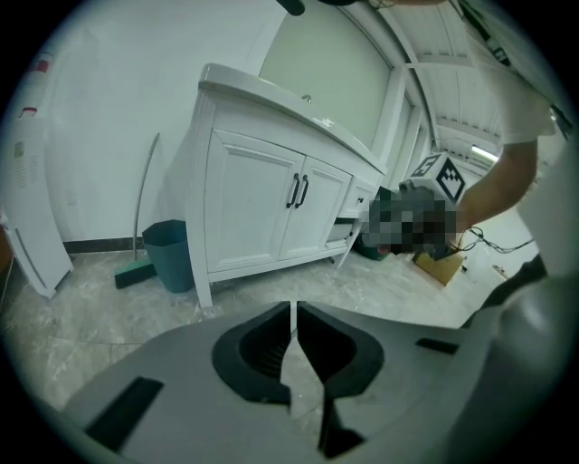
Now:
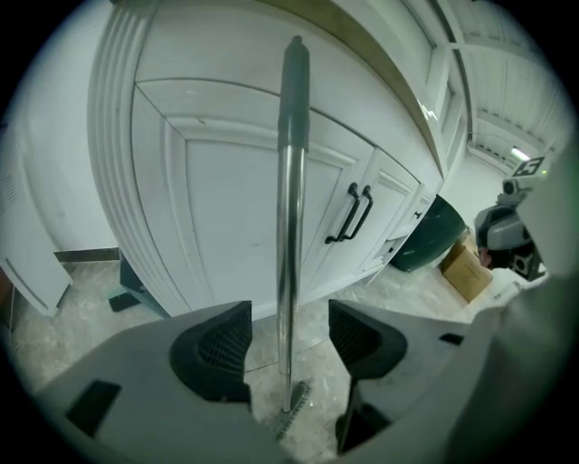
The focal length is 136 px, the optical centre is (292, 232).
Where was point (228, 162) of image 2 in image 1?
[243, 161]
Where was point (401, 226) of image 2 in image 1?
[347, 207]
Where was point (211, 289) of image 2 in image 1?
[223, 229]
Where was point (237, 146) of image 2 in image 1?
[247, 156]
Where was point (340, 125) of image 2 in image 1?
[285, 148]
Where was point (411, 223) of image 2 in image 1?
[357, 206]
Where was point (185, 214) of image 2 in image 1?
[224, 179]
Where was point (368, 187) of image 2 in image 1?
[306, 175]
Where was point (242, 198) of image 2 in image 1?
[247, 176]
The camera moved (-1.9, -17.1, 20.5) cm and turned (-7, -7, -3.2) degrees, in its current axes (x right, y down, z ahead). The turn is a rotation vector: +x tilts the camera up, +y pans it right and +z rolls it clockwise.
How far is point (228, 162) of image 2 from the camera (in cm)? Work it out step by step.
In image 1: (243, 161)
Lens distortion: too large to triangulate
Depth by eye ≈ 11.2 cm
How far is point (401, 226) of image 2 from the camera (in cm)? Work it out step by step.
In image 1: (347, 207)
Lens distortion: too large to triangulate
Depth by eye ≈ 41.8 cm
